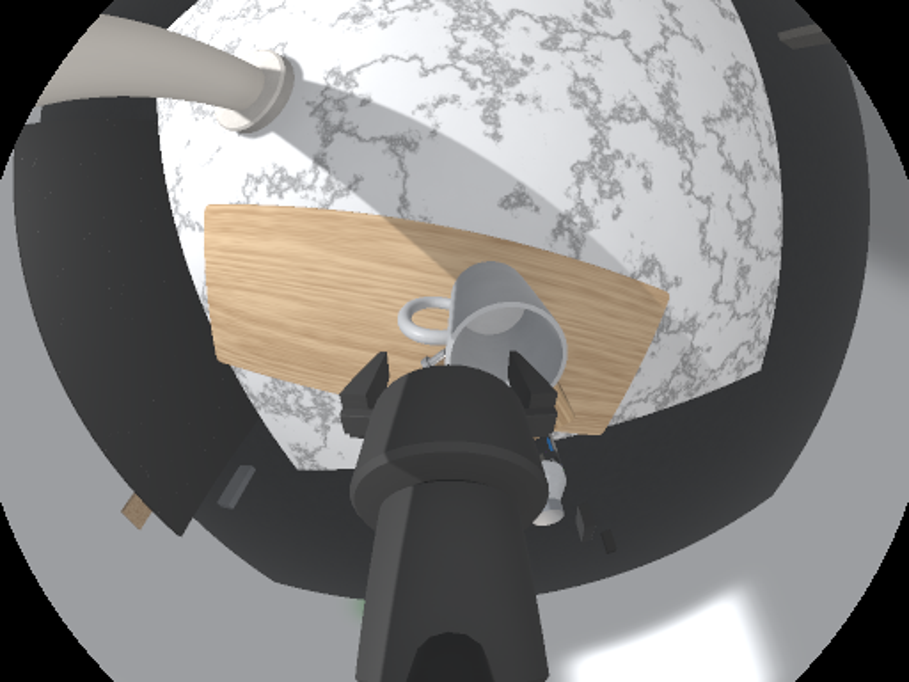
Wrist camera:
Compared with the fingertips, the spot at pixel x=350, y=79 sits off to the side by 9 centimeters to the left.
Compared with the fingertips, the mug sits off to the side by 4 centimeters to the right.
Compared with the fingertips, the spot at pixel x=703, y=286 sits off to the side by 30 centimeters to the right.
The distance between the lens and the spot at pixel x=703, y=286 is 26 centimeters.
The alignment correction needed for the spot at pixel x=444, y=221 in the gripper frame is 0 centimeters to the left and 8 centimeters up.
